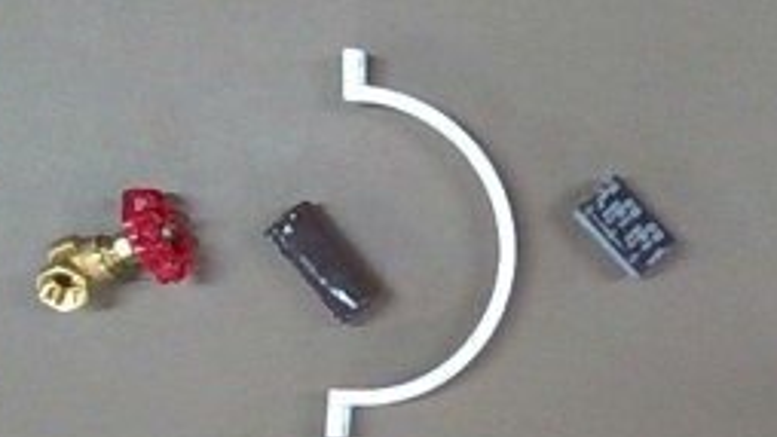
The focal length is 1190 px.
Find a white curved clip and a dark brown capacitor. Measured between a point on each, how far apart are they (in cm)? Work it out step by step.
White curved clip: pixel (359, 93), depth ≈ 59.0 cm
Dark brown capacitor: pixel (304, 233), depth ≈ 60.3 cm
Gap in the image plane ≈ 7.4 cm
Depth gap = 60.3 − 59.0 = 1.3 cm
Distance = √(gap in the image plane² + depth gap²) = √(7.4² + 1.3²) = 7.5 cm
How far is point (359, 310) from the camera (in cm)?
60.6
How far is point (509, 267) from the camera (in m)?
0.600
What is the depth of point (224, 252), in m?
0.627
